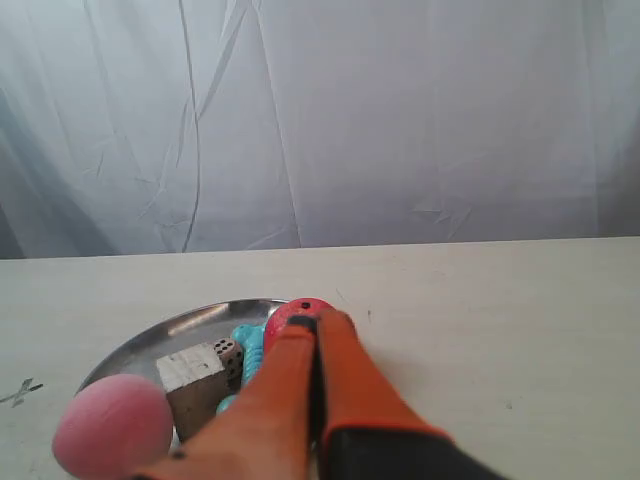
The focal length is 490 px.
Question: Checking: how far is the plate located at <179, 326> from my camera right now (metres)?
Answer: 0.559 metres.

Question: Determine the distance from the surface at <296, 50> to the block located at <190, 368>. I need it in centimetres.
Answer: Roughly 51.2 centimetres in a straight line.

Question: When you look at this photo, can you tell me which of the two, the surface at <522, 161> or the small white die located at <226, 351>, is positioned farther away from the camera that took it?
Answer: The farther one is the surface at <522, 161>.

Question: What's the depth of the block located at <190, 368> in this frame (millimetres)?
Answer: About 417 millimetres.

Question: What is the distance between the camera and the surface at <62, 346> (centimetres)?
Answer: Roughly 57.5 centimetres.

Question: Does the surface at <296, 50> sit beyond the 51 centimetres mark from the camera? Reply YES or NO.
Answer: YES

